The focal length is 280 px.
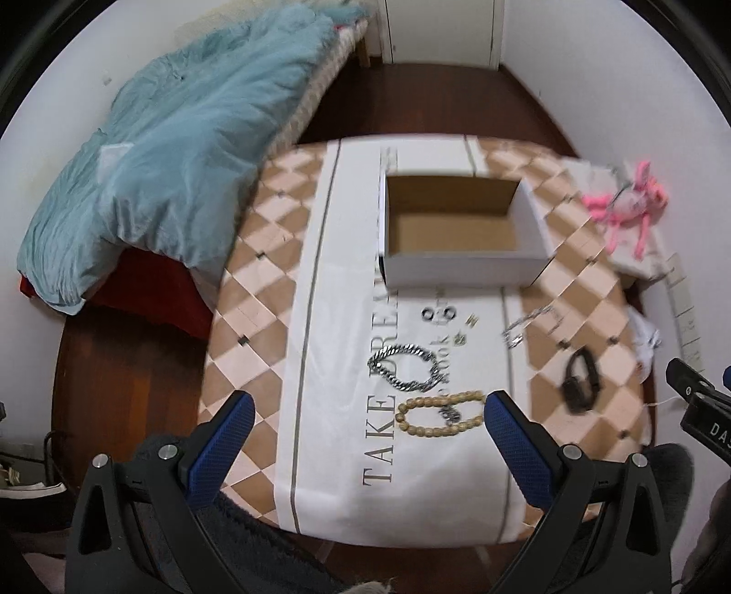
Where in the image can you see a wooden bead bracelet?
[439, 414]

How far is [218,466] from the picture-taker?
0.236 ft

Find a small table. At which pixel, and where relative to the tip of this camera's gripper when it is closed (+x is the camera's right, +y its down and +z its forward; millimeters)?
(256, 320), offset (-136, -23, 192)

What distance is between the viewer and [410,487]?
9.24 inches

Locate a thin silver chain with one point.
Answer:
(530, 321)

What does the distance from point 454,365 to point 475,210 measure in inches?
8.22

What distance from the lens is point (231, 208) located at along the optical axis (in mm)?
359

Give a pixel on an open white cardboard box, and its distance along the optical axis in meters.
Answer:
[461, 270], 0.272 meters

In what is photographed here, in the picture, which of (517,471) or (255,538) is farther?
(255,538)

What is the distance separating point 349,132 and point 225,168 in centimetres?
104.4

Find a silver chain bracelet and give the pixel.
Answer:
[406, 368]

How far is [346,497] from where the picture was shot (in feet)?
0.777

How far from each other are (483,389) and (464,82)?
200.0 centimetres

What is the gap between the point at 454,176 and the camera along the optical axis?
11.56 inches

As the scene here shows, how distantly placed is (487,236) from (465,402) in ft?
0.682

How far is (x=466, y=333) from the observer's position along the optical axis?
28.9 cm

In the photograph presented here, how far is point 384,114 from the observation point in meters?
1.196

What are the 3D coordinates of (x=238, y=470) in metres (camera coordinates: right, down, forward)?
(-0.147, 0.181, 0.255)

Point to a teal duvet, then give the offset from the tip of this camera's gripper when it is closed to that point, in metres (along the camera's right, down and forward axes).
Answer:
(173, 150), offset (-0.284, -0.269, 0.155)

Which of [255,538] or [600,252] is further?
[600,252]

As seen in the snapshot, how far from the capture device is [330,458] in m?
0.255

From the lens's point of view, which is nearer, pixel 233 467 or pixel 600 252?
pixel 233 467

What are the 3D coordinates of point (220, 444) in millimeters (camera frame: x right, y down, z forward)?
(-49, 44, 76)
